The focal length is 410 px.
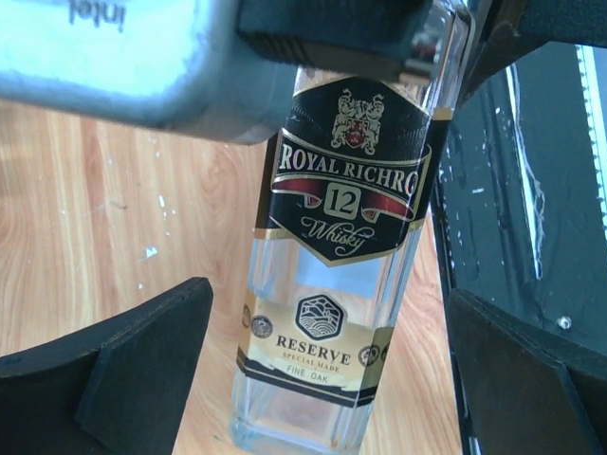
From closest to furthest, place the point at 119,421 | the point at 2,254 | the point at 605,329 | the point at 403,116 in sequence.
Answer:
1. the point at 119,421
2. the point at 403,116
3. the point at 605,329
4. the point at 2,254

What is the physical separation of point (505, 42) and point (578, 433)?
0.107 m

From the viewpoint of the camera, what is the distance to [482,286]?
11.99 inches

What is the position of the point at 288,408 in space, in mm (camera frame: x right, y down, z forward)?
(-5, 70, 158)

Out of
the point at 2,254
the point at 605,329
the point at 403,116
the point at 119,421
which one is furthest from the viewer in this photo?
the point at 2,254

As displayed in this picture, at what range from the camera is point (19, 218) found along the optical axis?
351 mm

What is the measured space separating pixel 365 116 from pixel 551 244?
0.240 meters

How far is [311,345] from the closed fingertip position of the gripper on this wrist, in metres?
0.024

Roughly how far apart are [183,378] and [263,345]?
0.040 meters

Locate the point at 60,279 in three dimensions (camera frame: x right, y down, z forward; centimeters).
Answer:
(-19.9, 4.2, 34.6)

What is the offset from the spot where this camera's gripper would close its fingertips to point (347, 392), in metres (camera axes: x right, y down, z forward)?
(0.008, 0.042, 0.003)

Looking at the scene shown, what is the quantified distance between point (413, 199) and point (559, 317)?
0.768 feet

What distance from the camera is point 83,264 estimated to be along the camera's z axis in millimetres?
343

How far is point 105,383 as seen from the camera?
79 mm

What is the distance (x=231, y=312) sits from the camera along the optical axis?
1.077 ft

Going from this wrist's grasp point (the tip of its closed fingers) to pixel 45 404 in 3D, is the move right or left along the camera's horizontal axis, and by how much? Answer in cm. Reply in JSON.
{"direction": "left", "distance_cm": 4.8}

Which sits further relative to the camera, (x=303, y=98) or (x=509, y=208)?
(x=509, y=208)

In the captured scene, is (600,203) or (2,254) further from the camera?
(2,254)

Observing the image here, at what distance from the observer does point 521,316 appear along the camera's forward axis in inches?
11.80

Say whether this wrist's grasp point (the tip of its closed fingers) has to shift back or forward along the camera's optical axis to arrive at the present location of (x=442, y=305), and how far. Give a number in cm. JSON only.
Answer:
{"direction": "forward", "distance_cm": 16.0}

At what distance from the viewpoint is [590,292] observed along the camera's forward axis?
0.292 metres

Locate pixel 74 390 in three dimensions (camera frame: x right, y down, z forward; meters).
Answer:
(-0.038, 0.027, 0.070)

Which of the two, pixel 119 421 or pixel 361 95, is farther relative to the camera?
pixel 361 95

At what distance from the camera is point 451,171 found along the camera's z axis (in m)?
0.310

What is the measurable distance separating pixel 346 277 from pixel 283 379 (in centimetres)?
4.8

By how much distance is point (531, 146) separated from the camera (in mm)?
300

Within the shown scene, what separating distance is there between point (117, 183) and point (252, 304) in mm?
238
